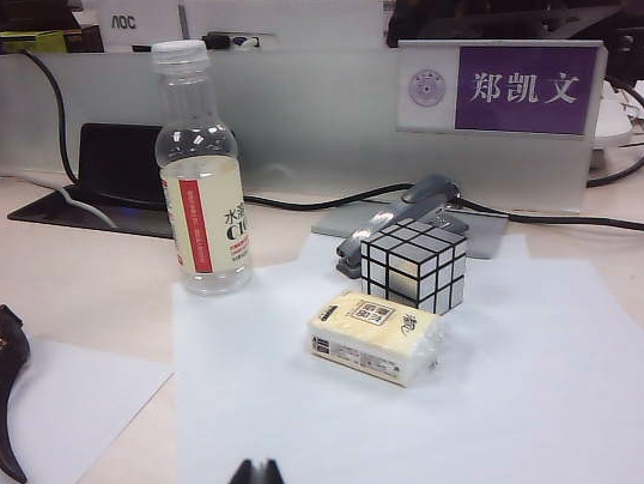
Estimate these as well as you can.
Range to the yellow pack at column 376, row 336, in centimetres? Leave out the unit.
35.7
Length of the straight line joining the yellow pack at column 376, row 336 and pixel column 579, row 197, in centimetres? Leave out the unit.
32.6
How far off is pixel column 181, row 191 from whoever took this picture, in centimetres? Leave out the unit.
42.5
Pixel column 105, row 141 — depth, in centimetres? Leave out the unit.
69.4
